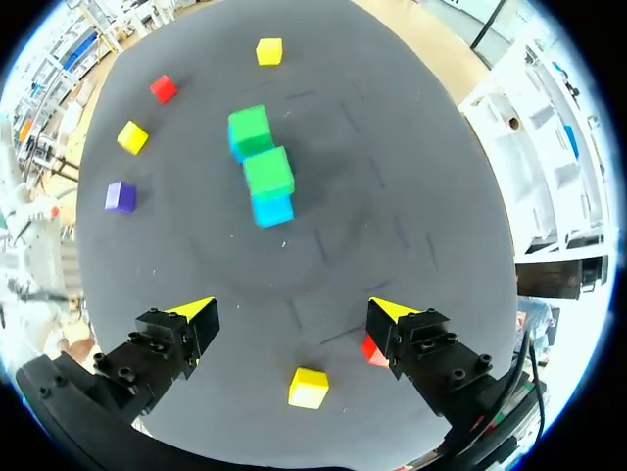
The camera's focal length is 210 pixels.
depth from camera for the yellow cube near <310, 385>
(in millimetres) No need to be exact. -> Roughly 148 millimetres from the viewpoint.
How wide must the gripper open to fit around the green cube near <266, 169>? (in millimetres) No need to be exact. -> Close to 32 millimetres.
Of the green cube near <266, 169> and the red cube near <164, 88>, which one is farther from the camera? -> The red cube is further.
